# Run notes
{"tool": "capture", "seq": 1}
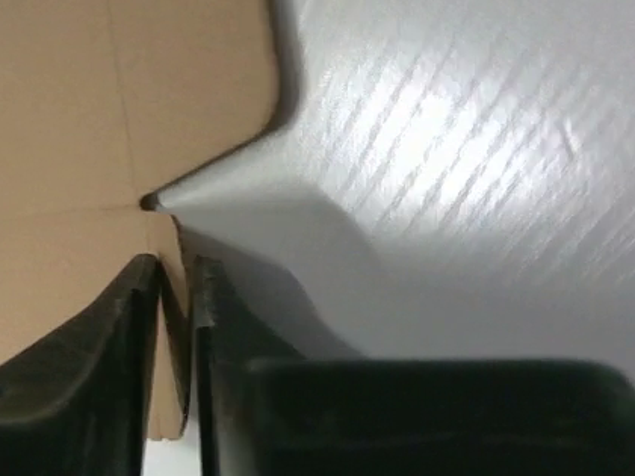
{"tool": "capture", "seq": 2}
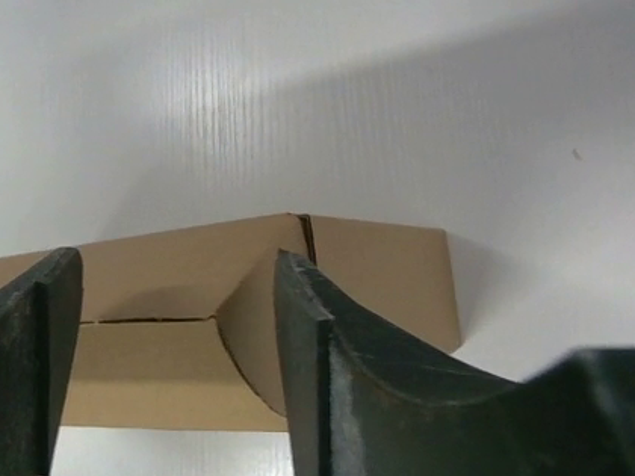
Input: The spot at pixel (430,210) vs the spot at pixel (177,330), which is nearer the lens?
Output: Closer: the spot at pixel (177,330)
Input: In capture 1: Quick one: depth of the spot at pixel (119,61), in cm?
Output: 16.2cm from the camera.
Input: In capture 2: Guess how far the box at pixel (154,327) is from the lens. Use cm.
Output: 16.2cm.
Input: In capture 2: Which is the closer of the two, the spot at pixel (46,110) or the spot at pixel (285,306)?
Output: It's the spot at pixel (285,306).
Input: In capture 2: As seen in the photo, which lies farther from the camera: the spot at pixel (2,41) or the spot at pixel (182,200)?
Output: It's the spot at pixel (2,41).
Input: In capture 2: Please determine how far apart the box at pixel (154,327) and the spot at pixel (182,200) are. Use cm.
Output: Roughly 26.0cm in a straight line.
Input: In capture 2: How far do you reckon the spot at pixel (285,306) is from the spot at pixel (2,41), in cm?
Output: Straight line: 45.7cm.
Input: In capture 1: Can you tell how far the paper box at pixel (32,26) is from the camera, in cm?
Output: Around 19.4cm.
